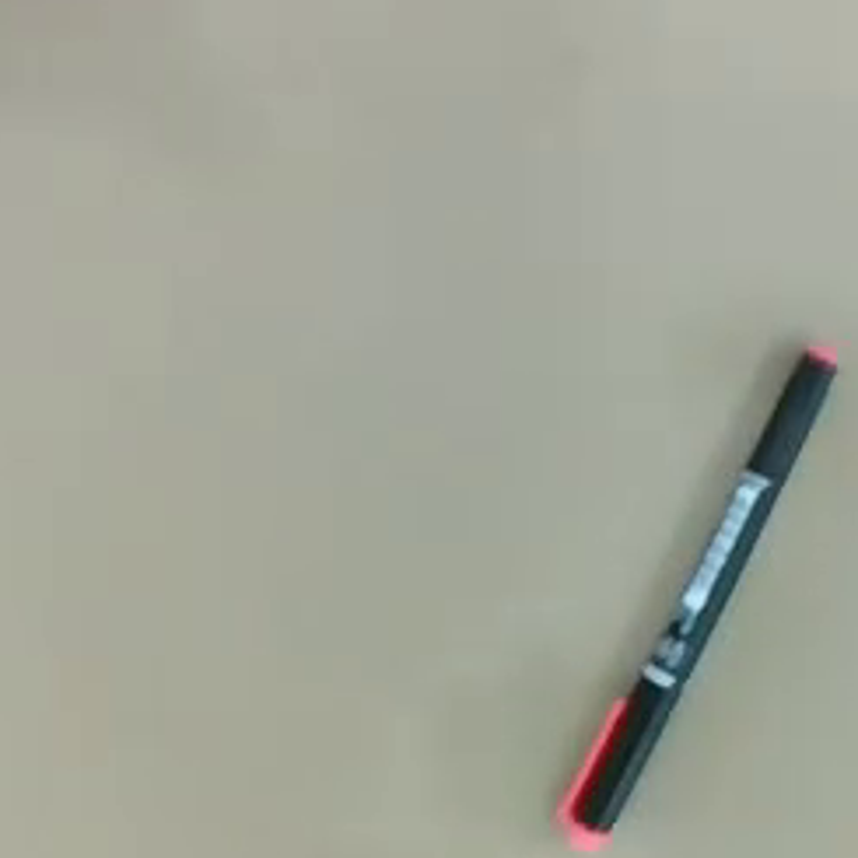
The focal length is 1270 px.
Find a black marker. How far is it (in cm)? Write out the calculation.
Pixel: (639, 716)
Edges: (573, 842), (830, 351)
Apparent size = sqrt((830 - 573)**2 + (842 - 351)**2) = 554 px
Actual size ~ 13.5 cm
Distance from the camera = focal length * actual size / apparent size = 1270 * 13.5 / 554 = 30.9 cm
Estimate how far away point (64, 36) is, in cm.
27.0
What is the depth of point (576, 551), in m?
0.306
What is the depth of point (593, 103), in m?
0.283
